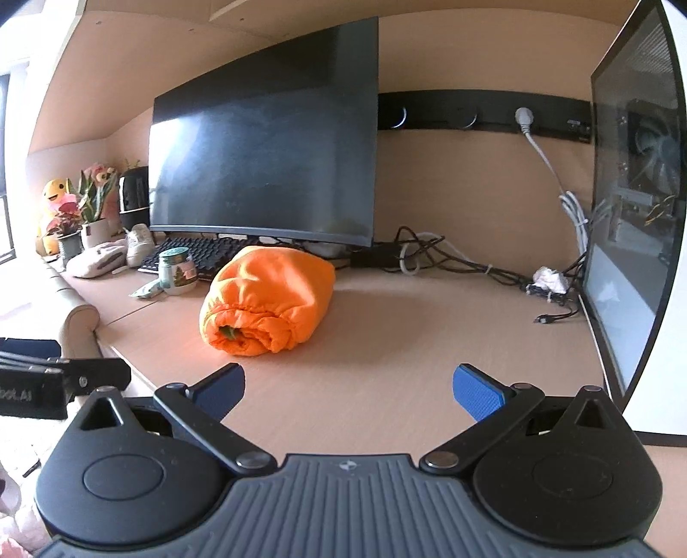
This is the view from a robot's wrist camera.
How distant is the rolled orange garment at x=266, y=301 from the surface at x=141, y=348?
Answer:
21.6 centimetres
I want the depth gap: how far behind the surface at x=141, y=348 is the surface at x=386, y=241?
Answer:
30.6 centimetres
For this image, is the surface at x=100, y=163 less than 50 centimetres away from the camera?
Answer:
no
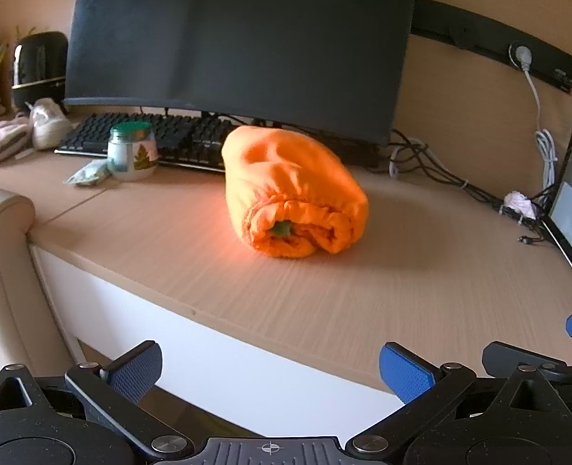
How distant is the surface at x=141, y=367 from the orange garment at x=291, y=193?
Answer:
25.2 centimetres
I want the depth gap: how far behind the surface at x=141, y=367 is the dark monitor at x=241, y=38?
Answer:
39.2 centimetres
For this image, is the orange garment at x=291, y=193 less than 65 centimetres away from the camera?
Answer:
yes
